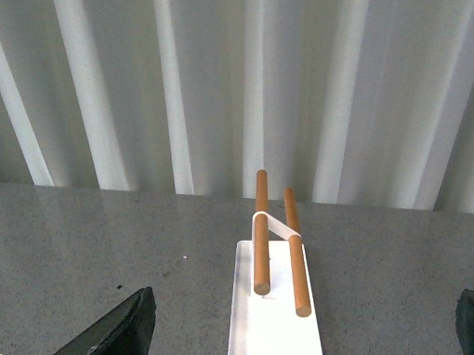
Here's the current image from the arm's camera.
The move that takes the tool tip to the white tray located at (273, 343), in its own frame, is 0.2 centimeters left, 26.8 centimeters down and 23.1 centimeters forward.
